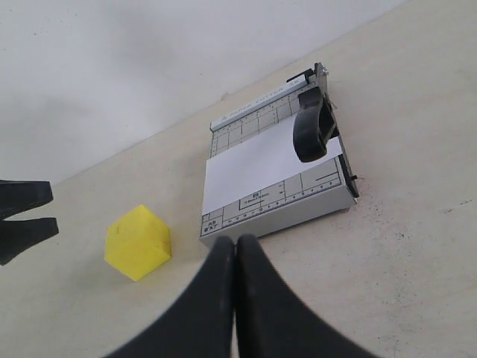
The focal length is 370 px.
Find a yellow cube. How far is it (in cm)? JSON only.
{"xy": [138, 242], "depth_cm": 46.2}
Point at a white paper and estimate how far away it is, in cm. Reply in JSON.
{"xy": [265, 159], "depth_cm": 45.2}
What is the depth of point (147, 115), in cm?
76.1
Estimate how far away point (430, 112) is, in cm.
40.9
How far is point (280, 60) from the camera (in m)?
0.664
